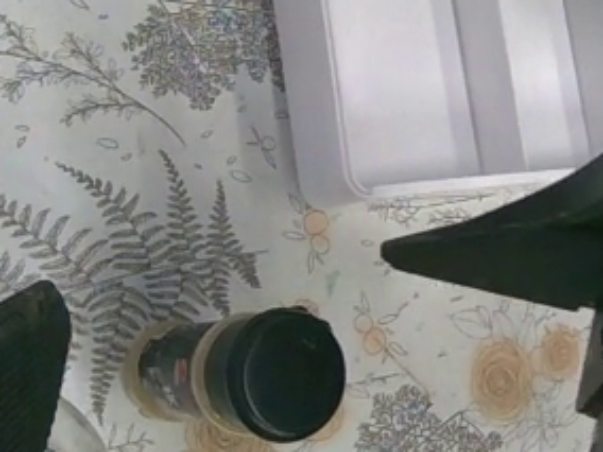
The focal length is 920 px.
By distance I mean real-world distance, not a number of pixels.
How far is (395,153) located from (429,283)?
65 millimetres

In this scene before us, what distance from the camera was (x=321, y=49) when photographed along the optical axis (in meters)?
0.383

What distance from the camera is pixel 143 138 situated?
1.249 feet

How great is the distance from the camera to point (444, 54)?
0.458 meters

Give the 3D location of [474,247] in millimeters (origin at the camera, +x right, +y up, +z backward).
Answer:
(59, -7, -306)

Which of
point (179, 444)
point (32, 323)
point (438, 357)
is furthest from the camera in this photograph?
point (438, 357)

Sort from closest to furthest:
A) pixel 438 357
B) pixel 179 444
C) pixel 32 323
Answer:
pixel 32 323 → pixel 179 444 → pixel 438 357

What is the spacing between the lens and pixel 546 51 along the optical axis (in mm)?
493

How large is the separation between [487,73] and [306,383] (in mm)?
226

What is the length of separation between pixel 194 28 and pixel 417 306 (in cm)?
16.5

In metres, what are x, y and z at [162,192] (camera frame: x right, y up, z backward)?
(-0.057, 0.014, -0.382)

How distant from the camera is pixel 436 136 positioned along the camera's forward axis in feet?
1.474

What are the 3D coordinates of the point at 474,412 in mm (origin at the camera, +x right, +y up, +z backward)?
(85, -90, -444)

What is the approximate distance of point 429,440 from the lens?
1.410 feet

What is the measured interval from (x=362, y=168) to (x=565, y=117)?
0.454ft

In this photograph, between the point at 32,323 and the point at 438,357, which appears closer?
the point at 32,323

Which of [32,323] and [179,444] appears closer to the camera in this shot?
[32,323]

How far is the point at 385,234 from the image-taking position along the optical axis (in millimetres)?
432

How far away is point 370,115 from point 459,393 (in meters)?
0.140

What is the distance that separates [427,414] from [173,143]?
0.568ft

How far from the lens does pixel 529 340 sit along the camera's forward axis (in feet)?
1.525

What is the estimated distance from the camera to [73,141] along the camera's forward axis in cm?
36.7
